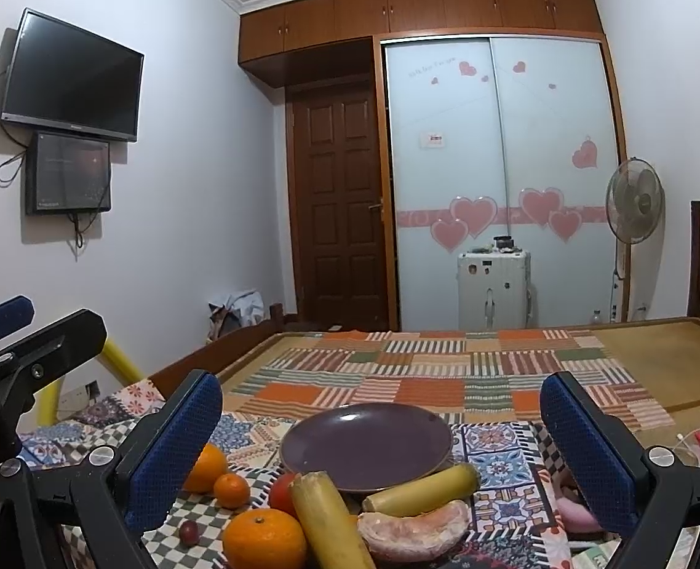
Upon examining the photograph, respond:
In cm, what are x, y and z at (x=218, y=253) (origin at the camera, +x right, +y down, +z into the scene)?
(-82.9, -19.1, 228.3)

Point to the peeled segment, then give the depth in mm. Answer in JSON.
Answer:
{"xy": [413, 530], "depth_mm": 255}

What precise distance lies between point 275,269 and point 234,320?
3.303ft

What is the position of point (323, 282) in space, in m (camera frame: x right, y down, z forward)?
(-0.216, -0.015, 3.137)

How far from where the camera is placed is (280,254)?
316.2 centimetres

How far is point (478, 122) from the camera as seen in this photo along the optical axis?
2068 mm

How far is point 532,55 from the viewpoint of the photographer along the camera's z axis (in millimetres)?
1873

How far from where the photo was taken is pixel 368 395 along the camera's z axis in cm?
99.3

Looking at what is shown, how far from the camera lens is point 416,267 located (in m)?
2.326

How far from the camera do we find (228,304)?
2.101 m

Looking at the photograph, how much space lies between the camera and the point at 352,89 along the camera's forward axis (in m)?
2.814

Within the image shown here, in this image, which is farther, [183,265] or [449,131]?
[449,131]

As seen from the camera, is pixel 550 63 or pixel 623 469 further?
pixel 550 63

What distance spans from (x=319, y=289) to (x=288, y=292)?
281 millimetres

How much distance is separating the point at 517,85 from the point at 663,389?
196.6 centimetres

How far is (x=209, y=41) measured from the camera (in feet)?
6.520

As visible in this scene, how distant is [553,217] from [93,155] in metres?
2.399
